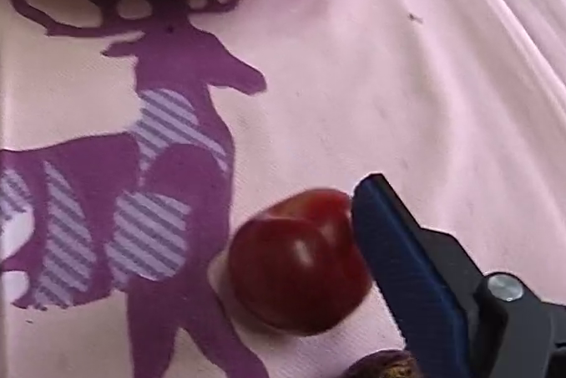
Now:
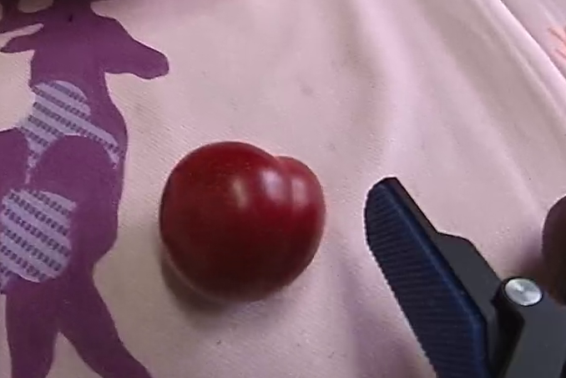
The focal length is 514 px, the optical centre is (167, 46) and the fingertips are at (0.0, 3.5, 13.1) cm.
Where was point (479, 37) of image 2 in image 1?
[520, 79]
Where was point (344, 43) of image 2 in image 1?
[412, 75]
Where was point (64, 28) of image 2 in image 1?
[165, 37]
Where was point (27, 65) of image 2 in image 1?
[131, 71]
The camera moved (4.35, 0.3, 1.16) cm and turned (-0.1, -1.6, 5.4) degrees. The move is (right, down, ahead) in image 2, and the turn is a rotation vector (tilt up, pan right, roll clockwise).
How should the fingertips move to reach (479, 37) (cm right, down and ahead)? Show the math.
In image 1: (520, 79)
Lens distortion: too large to triangulate
Estimated depth ≈ 18.0 cm
Right of the camera ≈ 12.6 cm
Down from the camera ≈ -0.4 cm
Offset = (right, down, depth) − fingertips = (12.6, -0.4, 18.0) − (0.0, 3.5, 13.1) = (12.6, -3.9, 4.9) cm
Is that point where the fingertips would close? no
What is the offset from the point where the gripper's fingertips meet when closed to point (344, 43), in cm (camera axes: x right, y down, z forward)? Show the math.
In image 1: (412, 75)
Lens distortion: too large to triangulate
Estimated depth ≈ 18.4 cm
Right of the camera ≈ 6.6 cm
Down from the camera ≈ -0.1 cm
Offset = (right, down, depth) − fingertips = (6.6, -0.1, 18.4) − (0.0, 3.5, 13.1) = (6.6, -3.6, 5.3) cm
Is that point where the fingertips would close? no
